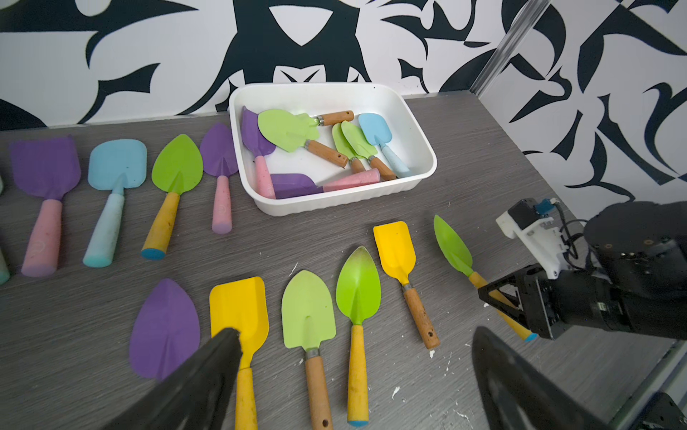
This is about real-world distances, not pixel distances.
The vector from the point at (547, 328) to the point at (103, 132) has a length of 695 mm.
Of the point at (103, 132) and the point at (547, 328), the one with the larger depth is the point at (103, 132).
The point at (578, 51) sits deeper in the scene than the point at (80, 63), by 206 mm.
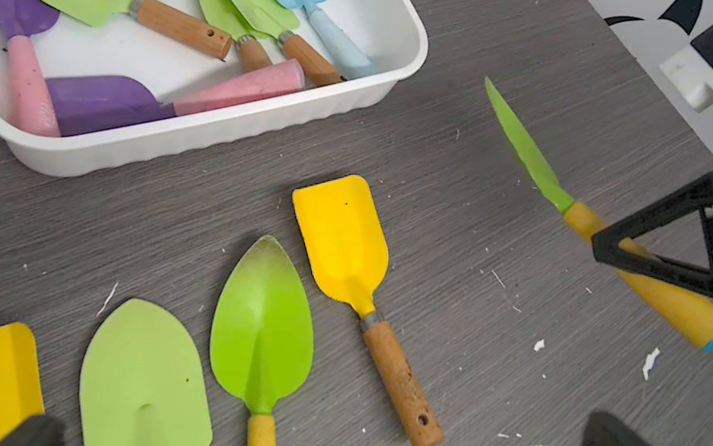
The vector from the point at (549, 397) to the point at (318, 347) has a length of 190 mm.
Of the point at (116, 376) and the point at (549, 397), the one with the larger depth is the point at (549, 397).
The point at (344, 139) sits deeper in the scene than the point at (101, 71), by 74 mm.
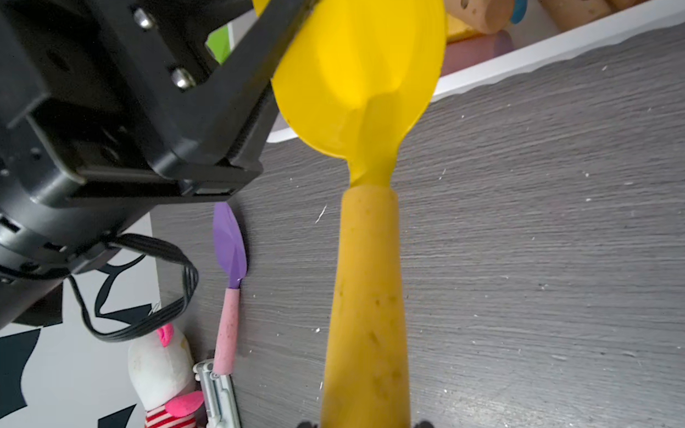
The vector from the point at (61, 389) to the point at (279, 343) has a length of 434 mm.
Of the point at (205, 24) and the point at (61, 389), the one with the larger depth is the point at (61, 389).
